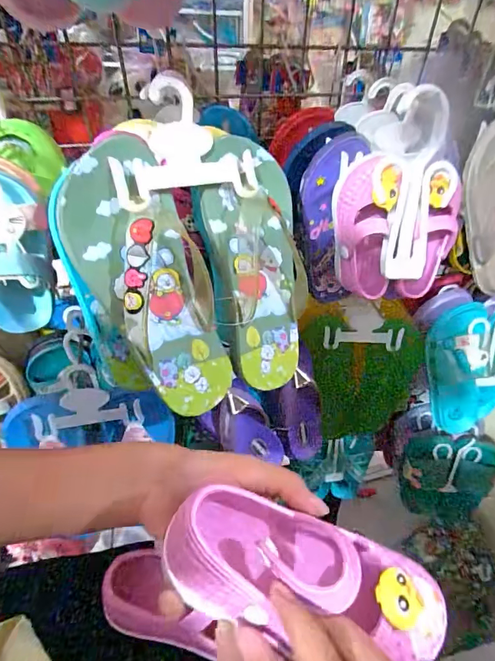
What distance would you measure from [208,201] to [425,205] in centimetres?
19.6

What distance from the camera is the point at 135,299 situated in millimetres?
276

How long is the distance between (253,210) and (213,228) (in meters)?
0.043

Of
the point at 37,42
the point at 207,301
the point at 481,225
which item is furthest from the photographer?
the point at 481,225

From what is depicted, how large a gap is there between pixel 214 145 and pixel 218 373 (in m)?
0.182

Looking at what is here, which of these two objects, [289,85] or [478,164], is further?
[289,85]

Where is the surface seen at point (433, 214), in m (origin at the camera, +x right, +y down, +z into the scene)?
(0.173, -0.108, 0.354)

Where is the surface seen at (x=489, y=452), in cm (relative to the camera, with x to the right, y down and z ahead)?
(44.9, 22.4, 72.0)

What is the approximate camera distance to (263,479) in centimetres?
23.9

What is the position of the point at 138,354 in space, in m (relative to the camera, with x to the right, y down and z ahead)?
(-0.081, 0.017, 0.307)

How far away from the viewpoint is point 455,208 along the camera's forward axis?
36.2 cm

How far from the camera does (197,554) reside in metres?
0.198

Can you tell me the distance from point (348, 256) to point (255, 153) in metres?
0.127

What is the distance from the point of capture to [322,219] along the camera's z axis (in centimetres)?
40.9

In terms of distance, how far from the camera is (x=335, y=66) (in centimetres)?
46.4

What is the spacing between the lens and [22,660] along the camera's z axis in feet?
0.950

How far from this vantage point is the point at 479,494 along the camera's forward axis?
76.2cm

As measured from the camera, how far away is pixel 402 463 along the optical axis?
76.8 cm

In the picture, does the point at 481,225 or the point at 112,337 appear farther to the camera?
the point at 481,225

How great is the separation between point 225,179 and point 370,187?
12.7cm

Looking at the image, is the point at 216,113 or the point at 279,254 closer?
the point at 279,254

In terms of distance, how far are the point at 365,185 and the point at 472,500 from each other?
0.720m

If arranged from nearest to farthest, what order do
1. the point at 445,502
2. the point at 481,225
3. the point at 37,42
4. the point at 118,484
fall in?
the point at 118,484 → the point at 37,42 → the point at 481,225 → the point at 445,502
